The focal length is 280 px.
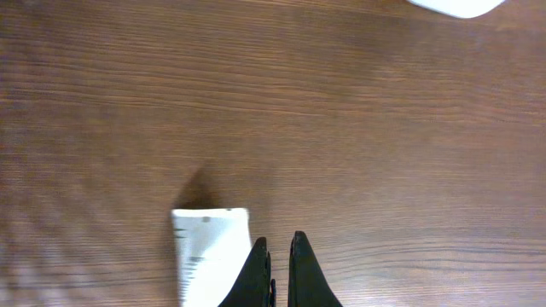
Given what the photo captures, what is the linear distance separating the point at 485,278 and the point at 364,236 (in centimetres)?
15.7

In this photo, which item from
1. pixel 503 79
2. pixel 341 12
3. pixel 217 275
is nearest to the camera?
pixel 217 275

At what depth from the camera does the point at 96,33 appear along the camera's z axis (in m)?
0.243

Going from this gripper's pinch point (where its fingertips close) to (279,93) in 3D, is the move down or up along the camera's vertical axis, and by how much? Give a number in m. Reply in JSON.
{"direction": "up", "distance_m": 0.093}

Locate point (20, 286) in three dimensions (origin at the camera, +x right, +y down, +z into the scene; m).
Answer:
(-0.219, 0.115, 0.238)

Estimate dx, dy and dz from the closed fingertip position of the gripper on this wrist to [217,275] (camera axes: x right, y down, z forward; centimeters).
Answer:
(-4.5, 6.5, 13.1)

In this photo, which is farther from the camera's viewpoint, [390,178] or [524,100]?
[524,100]

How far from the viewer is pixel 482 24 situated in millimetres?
302

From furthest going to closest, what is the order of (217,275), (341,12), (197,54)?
(341,12) > (197,54) > (217,275)

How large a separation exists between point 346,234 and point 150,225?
0.191 meters

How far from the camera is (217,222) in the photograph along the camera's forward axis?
0.758 ft

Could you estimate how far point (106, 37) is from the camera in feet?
0.802

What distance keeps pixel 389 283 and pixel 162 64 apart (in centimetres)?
31.7

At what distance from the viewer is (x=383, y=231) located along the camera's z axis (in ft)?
0.950

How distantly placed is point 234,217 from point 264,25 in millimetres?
182

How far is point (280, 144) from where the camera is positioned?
0.271 meters

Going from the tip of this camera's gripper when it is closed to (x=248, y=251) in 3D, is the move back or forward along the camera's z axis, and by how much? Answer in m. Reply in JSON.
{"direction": "forward", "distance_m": 0.139}

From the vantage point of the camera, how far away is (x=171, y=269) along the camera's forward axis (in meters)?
0.258

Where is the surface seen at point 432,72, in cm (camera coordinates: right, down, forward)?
(17.0, -8.8, 29.4)

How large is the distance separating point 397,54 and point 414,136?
8.9 cm

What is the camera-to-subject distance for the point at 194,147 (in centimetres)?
25.8

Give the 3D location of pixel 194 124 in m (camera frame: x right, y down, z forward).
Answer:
(-0.073, -0.028, 0.258)

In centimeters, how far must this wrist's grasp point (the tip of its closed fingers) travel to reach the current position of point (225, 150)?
17.7

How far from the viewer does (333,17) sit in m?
0.276

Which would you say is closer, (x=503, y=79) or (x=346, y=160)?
(x=346, y=160)

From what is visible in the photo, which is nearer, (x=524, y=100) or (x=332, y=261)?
(x=332, y=261)

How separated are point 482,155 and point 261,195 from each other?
0.821 ft
